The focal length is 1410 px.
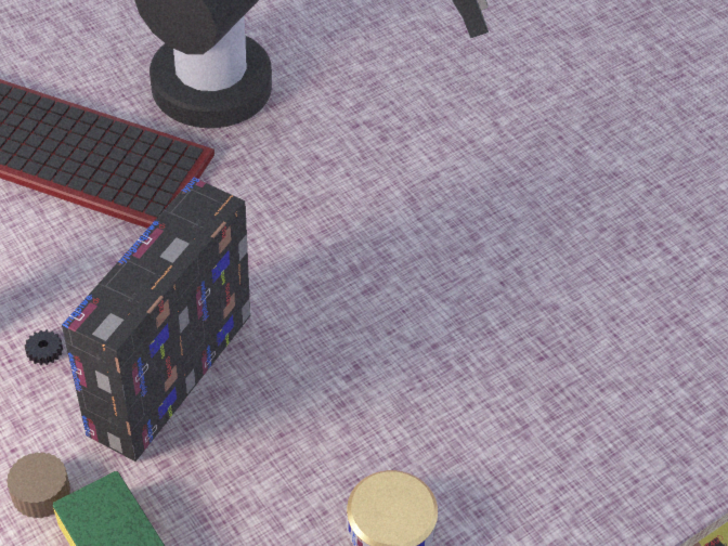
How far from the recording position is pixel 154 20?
1.57 metres

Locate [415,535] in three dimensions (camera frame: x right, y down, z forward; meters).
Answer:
(0.047, 0.241, 1.292)

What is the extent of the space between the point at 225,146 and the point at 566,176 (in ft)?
1.30

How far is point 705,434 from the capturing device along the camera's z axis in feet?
4.63

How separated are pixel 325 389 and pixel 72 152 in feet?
1.39

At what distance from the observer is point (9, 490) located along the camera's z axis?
1.32 meters

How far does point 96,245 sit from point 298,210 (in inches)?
8.82

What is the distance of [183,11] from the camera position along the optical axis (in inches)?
60.33

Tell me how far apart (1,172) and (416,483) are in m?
0.61

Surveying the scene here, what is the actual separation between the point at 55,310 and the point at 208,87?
332 millimetres

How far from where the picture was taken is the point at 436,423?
1.41 metres

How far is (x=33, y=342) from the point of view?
144.2 cm

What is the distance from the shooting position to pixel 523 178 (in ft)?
5.33

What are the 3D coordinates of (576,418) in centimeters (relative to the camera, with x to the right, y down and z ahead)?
(21.5, 14.7, 142.0)

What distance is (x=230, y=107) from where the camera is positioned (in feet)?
5.36

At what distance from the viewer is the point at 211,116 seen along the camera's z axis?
1637 millimetres

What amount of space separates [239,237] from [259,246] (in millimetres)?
177

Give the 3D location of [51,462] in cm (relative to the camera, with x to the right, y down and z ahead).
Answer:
(-29.4, 17.8, 133.5)
